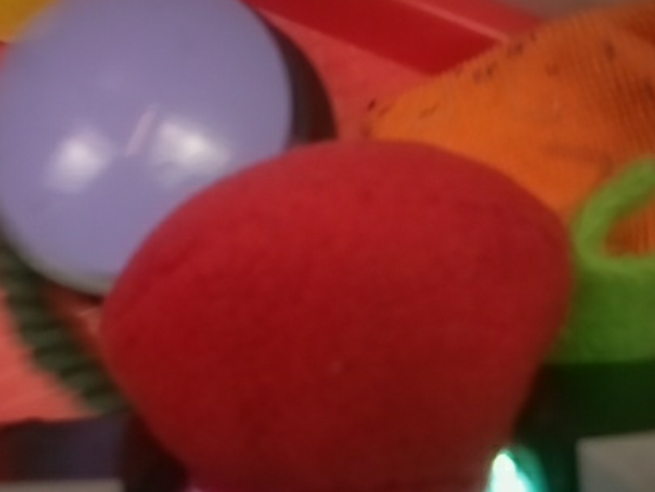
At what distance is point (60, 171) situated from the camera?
108 mm

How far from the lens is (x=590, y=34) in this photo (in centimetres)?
10.9

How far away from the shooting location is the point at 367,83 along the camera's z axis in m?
0.15

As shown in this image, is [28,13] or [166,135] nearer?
[166,135]

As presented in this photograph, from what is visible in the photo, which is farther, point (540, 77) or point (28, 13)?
point (28, 13)

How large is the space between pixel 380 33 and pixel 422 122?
1.43 inches

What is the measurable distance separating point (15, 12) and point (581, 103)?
15.1 cm

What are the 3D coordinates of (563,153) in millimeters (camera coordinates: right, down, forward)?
(52, -21, 117)

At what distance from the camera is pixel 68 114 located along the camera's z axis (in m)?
0.11

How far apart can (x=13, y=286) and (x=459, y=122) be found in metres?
0.12

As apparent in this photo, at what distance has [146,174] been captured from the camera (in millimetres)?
106

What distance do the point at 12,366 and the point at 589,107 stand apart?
159 millimetres

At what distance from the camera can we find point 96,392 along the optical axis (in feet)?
0.42

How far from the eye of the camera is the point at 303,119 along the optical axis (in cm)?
11.4

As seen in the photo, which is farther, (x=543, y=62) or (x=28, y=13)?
(x=28, y=13)

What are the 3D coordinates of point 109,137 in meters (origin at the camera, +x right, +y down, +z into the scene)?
(-0.043, -0.022, 0.107)

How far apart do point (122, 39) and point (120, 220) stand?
3.7 centimetres

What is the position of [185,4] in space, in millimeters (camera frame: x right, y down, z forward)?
(-30, -51, 112)

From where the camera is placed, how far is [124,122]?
0.352 feet

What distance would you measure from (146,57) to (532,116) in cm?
8.3

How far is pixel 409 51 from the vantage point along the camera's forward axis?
0.14 meters
